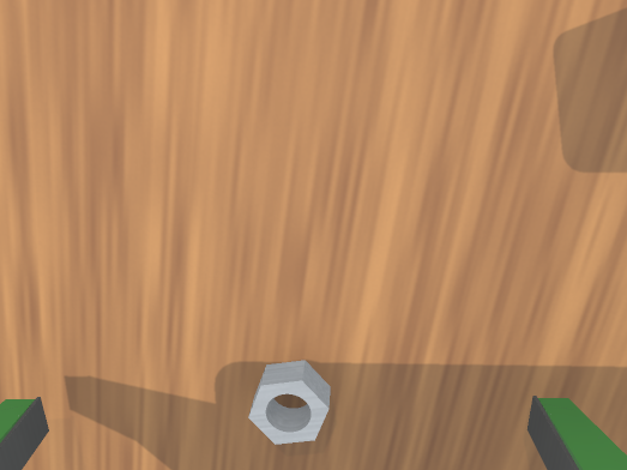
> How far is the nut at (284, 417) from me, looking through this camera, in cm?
12.2 centimeters
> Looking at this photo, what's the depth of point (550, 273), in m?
0.110 meters
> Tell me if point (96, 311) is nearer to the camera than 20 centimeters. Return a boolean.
True
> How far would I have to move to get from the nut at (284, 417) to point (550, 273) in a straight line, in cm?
6.8 centimeters
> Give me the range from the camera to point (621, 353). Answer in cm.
11.5 centimeters
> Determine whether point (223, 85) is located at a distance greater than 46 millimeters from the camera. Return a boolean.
True
